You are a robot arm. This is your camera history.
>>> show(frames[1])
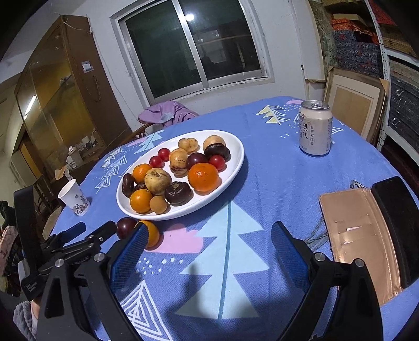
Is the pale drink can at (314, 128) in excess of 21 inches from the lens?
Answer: Nope
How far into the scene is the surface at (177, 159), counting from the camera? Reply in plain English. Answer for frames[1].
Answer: The camera is 11.1 inches from the surface at (177, 159).
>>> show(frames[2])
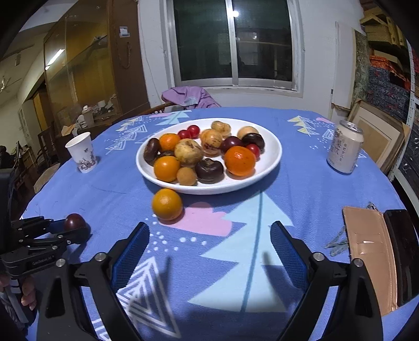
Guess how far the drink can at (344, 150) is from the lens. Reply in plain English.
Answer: Roughly 8.2 inches from the viewpoint.
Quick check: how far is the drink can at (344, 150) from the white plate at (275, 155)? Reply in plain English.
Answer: Somewhere around 5.4 inches.
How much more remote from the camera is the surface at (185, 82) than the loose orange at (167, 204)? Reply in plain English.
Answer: That's about 45.2 inches.
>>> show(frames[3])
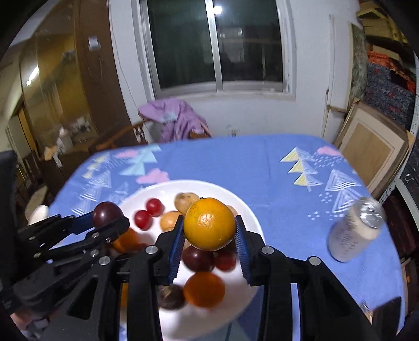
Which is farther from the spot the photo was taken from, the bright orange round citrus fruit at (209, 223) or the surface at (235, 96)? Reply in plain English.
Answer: Farther: the surface at (235, 96)
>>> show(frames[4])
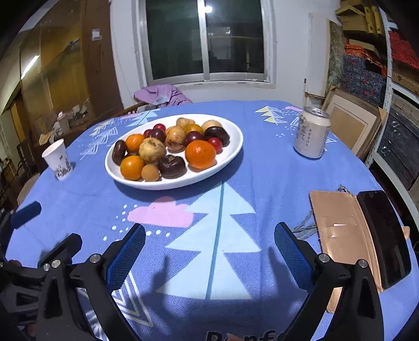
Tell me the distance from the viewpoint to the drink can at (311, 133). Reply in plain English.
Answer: Its depth is about 9.3 inches.
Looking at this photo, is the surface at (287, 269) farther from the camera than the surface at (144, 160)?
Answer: Nope
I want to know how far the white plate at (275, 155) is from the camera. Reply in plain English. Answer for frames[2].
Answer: The depth is 9.5 inches.
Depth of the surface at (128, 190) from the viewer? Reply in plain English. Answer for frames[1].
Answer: I'd say 10.5 inches.
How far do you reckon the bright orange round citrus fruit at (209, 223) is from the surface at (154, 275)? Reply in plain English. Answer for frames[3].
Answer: Best guess: 1.9 inches.
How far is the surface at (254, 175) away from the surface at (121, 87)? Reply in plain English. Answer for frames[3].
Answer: approx 52.6 inches
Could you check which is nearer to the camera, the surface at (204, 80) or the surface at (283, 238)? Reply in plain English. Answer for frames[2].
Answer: the surface at (283, 238)
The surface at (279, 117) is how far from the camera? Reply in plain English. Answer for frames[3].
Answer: About 43.7 inches.
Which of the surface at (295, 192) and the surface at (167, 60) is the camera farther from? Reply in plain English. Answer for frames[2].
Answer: The surface at (167, 60), by depth.
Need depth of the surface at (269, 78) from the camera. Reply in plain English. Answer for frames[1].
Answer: It's about 43.5 inches away.
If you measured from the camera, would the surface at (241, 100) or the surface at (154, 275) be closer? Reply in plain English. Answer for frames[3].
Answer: It's the surface at (154, 275).
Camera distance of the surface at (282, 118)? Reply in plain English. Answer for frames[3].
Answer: Looks like 43.7 inches.
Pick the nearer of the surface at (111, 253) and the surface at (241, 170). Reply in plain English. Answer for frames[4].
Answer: Looks like the surface at (111, 253).
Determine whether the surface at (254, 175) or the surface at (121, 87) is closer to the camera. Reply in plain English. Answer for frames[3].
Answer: The surface at (254, 175).
